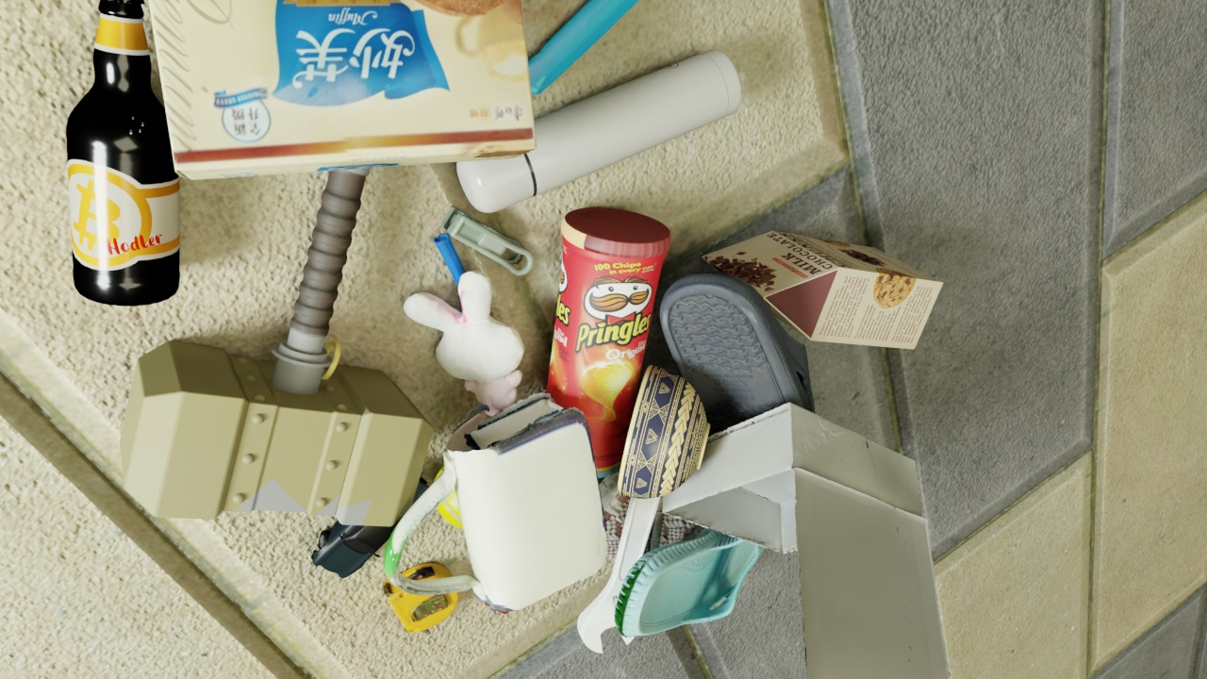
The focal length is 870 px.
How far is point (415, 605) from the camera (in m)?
0.780
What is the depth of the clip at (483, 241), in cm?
66.6
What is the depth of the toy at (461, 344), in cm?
68.6
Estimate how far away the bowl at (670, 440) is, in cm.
73.0
